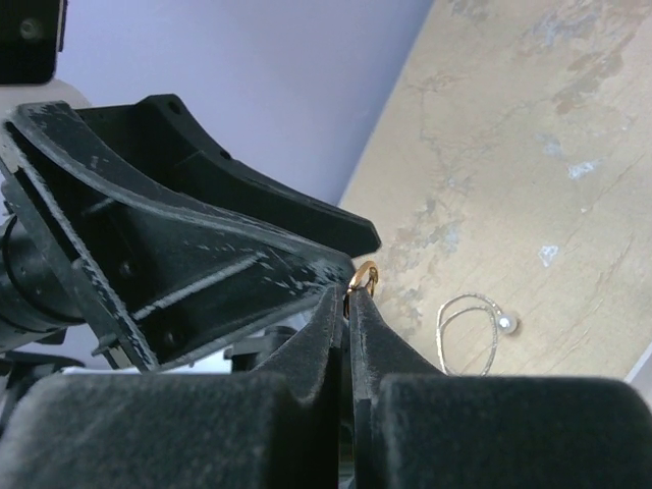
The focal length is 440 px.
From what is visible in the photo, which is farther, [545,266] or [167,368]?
[545,266]

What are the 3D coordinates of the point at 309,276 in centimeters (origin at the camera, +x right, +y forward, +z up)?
(-0.5, 15.0, -1.1)

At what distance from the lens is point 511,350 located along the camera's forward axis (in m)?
0.340

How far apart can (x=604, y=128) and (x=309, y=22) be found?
0.405m

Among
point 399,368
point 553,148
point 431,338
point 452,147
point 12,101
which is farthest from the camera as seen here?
point 452,147

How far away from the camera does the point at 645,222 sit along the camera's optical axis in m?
0.279

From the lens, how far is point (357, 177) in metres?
0.621

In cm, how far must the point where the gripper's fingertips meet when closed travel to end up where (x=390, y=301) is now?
34.6

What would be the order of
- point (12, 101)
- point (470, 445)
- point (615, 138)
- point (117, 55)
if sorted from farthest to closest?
point (117, 55) → point (615, 138) → point (12, 101) → point (470, 445)

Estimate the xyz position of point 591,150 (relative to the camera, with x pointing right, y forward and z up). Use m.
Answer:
(0.202, 0.325, 0.072)

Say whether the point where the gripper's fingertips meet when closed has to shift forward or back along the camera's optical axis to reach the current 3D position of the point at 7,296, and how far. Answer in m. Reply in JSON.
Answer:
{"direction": "forward", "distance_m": 0.042}

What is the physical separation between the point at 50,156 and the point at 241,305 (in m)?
0.077

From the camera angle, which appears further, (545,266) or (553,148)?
(553,148)

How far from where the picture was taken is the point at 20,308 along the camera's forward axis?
19.3 cm

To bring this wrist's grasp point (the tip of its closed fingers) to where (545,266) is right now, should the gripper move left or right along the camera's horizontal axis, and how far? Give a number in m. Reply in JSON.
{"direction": "right", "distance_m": 0.164}

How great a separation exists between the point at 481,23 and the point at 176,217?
0.458 m

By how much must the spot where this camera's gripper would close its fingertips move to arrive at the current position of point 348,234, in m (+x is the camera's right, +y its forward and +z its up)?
(0.003, 0.034, 0.022)

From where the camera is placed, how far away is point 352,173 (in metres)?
0.689

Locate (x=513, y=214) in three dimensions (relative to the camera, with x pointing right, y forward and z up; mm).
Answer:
(162, 373, 26)

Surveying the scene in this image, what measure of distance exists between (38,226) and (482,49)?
0.454 meters

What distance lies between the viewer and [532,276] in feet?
1.124

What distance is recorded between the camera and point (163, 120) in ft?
0.634

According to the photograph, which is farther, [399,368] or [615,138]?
[615,138]

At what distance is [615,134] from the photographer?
0.312m

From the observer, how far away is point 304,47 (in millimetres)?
593

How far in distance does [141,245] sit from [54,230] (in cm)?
2.8

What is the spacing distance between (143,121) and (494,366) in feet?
1.003
